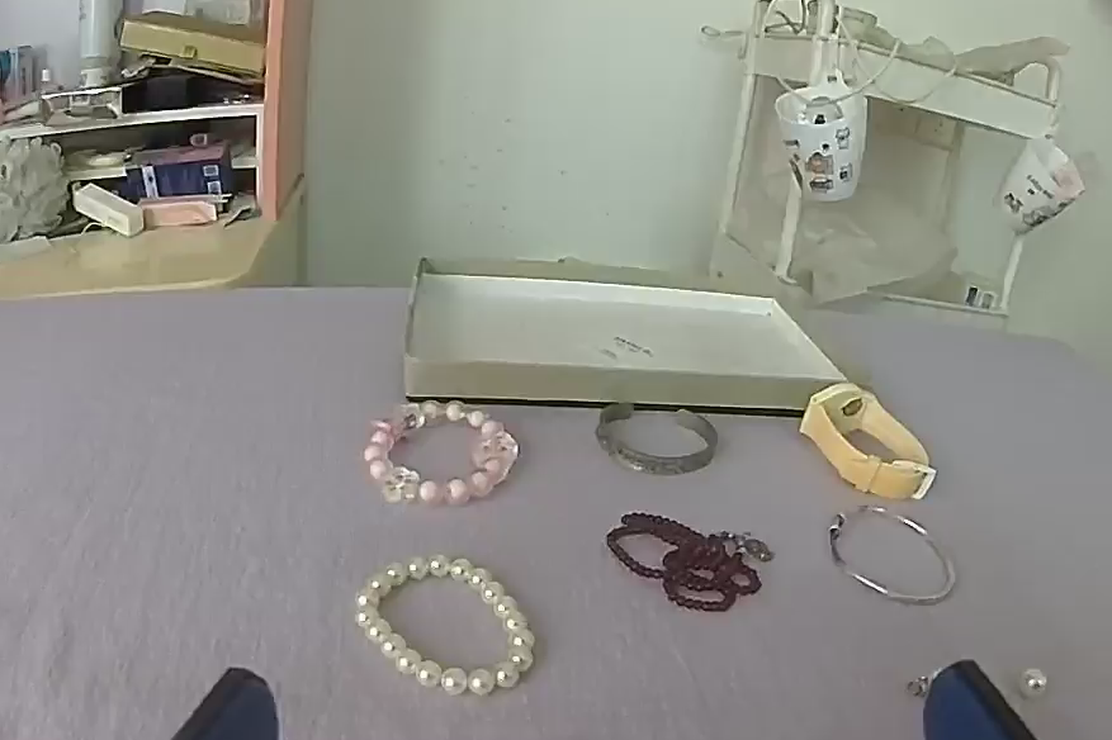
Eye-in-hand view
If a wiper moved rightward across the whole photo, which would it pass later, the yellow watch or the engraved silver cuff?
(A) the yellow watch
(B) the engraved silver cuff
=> (A) the yellow watch
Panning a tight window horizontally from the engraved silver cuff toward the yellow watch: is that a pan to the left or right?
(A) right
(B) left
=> (A) right
